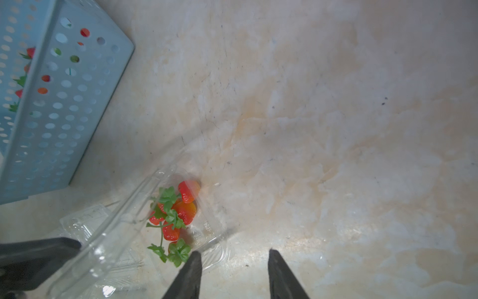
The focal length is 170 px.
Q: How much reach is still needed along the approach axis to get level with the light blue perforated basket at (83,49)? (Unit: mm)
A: Something like 142 mm.
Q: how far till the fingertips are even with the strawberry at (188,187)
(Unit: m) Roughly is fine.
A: 0.09 m forward.
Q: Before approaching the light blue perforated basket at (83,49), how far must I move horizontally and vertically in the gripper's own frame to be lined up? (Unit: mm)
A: It's 164 mm left and 102 mm up.
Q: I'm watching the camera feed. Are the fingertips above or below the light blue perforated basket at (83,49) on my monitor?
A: The fingertips appear below the light blue perforated basket at (83,49) in the 2D image.
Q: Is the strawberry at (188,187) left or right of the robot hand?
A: Left!
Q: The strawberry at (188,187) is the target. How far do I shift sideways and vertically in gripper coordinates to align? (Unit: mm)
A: The gripper should go 56 mm left and 29 mm down.
